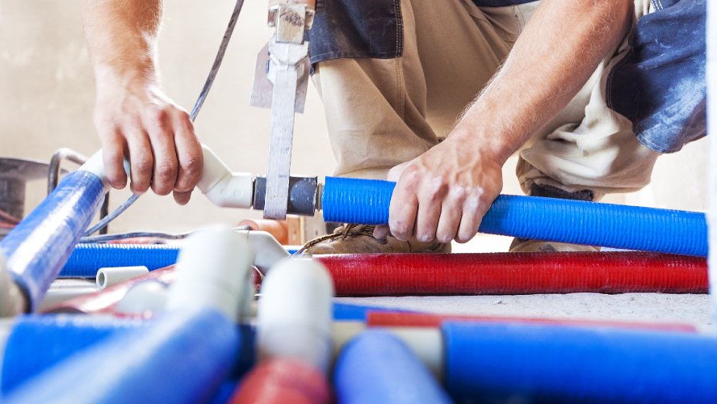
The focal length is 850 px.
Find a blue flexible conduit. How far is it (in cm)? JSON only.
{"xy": [541, 219], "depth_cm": 74.3}
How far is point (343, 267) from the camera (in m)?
0.79
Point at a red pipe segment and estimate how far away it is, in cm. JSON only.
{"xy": [513, 272], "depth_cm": 78.7}
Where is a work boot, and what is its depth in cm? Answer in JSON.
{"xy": [368, 242], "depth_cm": 96.3}
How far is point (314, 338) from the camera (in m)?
0.38
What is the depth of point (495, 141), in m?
0.78
